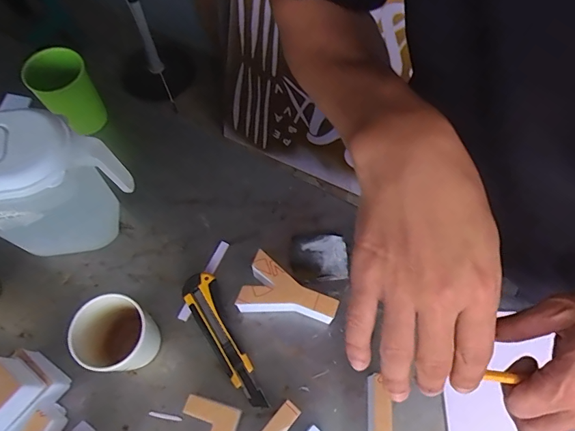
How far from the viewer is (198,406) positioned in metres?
0.430

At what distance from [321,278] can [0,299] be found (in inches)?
15.78

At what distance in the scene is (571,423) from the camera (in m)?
0.282

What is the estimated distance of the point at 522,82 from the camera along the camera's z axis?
22.9 cm

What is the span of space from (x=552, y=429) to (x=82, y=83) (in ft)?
1.925

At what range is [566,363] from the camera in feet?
0.892

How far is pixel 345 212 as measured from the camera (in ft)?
1.829

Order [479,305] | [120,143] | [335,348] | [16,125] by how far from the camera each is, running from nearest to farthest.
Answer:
[479,305] → [16,125] → [335,348] → [120,143]

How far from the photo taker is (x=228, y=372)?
0.484 meters

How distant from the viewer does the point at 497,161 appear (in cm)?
28.2

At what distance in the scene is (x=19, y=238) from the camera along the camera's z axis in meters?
0.478

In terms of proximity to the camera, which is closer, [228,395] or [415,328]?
[415,328]

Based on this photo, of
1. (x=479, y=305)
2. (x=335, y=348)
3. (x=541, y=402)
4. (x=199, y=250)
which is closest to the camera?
(x=479, y=305)

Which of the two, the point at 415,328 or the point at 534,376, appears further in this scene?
the point at 534,376

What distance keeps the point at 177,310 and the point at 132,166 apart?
102.1cm

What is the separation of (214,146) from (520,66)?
4.173ft

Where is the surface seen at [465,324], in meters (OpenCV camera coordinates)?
(0.098, 0.060, 0.230)

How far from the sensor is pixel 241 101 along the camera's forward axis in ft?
4.279

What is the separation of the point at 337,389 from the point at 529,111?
356 mm

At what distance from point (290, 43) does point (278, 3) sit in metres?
0.043

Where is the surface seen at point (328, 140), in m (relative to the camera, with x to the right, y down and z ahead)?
(0.129, -0.237, 1.308)

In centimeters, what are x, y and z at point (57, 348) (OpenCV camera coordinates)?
(-26.9, 15.6, 48.8)

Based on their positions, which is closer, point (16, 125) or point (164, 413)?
point (16, 125)
